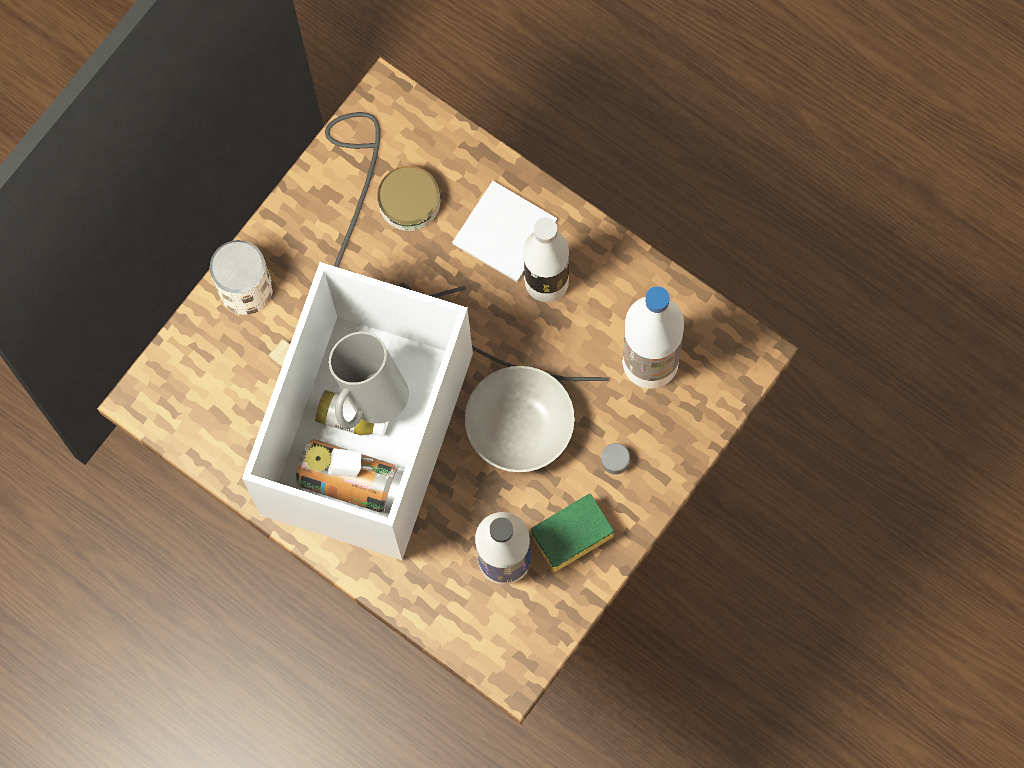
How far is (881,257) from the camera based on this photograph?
4.587m

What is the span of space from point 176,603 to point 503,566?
3.342 ft

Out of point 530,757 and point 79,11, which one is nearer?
point 530,757

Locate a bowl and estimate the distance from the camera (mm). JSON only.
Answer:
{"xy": [519, 419], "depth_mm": 3769}

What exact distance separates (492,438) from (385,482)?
6.70 inches

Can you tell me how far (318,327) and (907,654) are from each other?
1.245m

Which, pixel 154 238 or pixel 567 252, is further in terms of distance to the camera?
pixel 154 238

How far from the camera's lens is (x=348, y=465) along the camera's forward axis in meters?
3.653

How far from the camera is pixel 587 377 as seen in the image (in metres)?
3.782

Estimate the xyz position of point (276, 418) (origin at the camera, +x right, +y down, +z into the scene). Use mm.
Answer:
(-302, 44, 3595)

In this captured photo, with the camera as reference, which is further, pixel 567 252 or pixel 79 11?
pixel 79 11

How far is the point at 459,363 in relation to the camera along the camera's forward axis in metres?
3.685

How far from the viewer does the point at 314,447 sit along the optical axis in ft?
11.992

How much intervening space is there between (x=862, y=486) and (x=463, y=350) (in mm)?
1040

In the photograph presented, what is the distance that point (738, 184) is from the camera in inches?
182.06

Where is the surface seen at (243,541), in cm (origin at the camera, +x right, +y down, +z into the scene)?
(-43.0, 25.2, 448.6)

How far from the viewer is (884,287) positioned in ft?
15.006

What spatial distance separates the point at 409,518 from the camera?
3.666 m
